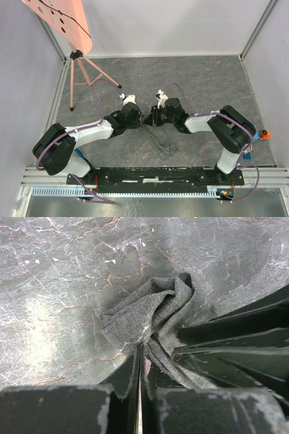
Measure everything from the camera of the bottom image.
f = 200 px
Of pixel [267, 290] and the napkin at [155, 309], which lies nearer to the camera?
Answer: the napkin at [155, 309]
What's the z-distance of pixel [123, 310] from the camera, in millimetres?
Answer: 164 mm
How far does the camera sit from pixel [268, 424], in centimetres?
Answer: 3 cm
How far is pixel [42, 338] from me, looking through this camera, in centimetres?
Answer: 16 cm
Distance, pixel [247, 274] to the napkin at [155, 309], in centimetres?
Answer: 13 cm
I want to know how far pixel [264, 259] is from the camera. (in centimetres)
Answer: 22 cm
